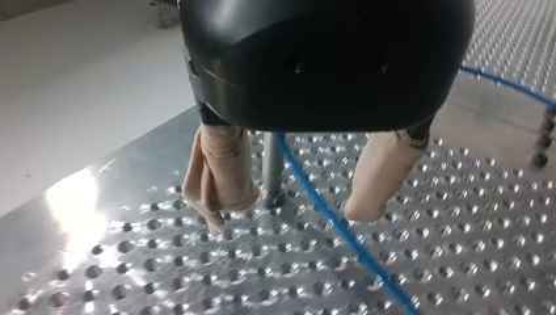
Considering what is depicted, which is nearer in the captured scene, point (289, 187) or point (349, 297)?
point (349, 297)

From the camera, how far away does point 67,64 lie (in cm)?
175.0

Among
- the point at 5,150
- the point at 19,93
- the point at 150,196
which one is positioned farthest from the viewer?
the point at 19,93

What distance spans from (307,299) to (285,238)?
41 mm

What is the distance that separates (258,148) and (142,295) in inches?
5.24

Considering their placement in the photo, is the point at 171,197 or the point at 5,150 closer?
the point at 171,197

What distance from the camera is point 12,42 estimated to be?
188.1 cm

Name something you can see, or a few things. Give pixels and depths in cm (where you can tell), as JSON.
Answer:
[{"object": "thin metal post", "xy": [272, 172], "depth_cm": 23.7}, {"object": "cable", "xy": [331, 218]}]

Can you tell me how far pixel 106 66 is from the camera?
1767mm

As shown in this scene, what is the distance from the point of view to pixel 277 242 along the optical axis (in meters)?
0.23

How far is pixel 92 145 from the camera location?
4.410 feet

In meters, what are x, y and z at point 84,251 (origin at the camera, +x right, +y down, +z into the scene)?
(-0.106, 0.043, 0.213)

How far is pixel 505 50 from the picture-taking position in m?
0.47

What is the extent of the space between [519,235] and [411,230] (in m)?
0.07

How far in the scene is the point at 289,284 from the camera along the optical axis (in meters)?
0.21

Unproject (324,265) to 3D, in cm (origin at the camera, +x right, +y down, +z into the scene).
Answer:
(2.3, 5.2, 21.7)

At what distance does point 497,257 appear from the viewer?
230 millimetres

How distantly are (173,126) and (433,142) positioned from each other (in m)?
0.20
